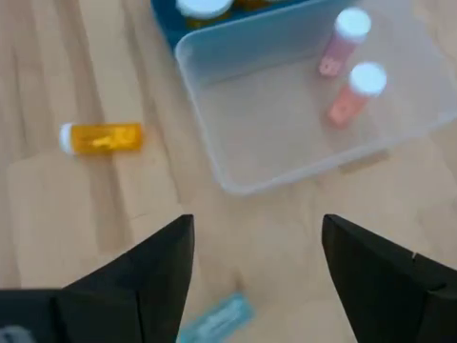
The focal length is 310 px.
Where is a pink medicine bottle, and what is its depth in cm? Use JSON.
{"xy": [363, 89], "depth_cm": 22.2}
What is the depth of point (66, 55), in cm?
29.6
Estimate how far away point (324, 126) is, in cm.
28.2
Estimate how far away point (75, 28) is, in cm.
30.5
